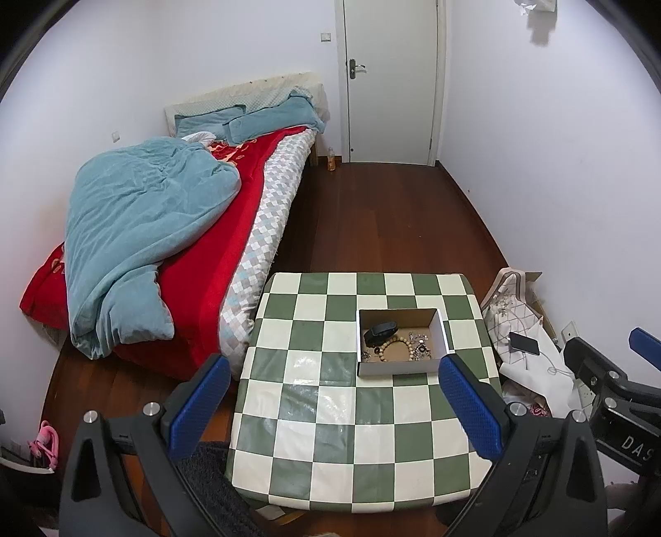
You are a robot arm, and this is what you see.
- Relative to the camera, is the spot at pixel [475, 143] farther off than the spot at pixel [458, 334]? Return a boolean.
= true
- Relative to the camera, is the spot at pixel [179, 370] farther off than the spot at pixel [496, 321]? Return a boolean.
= false
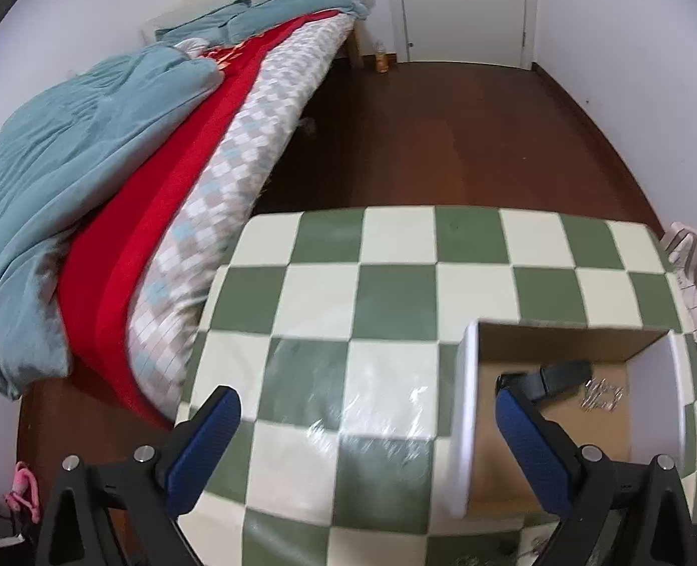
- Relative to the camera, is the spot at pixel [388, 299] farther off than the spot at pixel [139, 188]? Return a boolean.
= false
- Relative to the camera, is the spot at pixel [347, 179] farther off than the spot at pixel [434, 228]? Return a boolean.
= true
